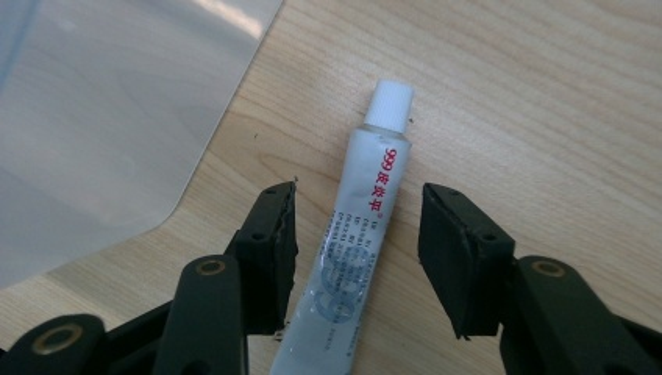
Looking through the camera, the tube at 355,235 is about 12.0 centimeters away.
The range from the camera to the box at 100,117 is 13.8 centimeters.
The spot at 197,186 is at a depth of 13.8 centimeters.
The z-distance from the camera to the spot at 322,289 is 12.4 centimeters.
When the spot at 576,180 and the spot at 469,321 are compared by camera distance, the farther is the spot at 576,180.
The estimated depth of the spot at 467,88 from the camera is 12.8 centimeters.
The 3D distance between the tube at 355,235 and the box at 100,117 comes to 11.3 centimeters.
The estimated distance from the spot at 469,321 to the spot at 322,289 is 6.1 centimeters.
